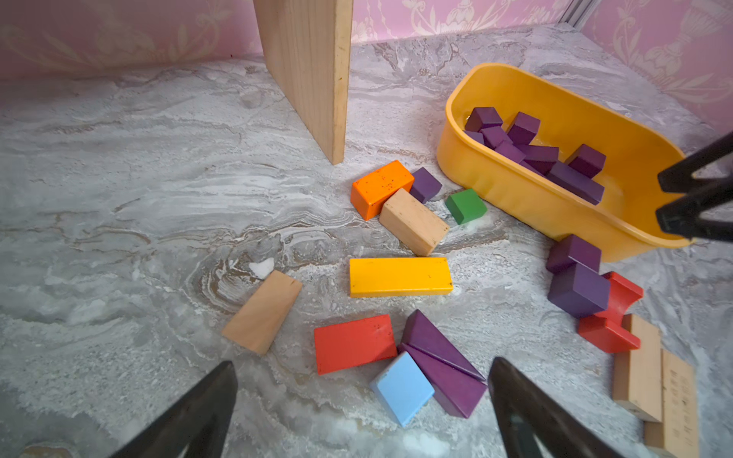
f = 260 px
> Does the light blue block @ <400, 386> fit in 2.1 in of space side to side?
Yes.
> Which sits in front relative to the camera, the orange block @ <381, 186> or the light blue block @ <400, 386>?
The light blue block.
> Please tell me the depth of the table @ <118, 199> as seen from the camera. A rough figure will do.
10 in.
